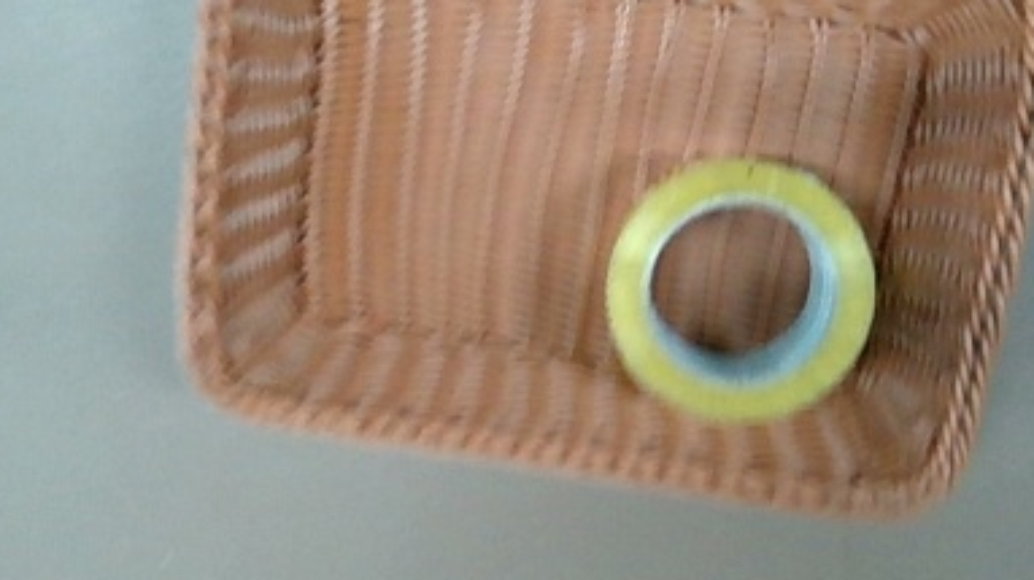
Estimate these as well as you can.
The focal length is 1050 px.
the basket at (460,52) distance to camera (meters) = 0.481
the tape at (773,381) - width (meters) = 0.113
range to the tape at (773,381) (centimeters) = 45.2
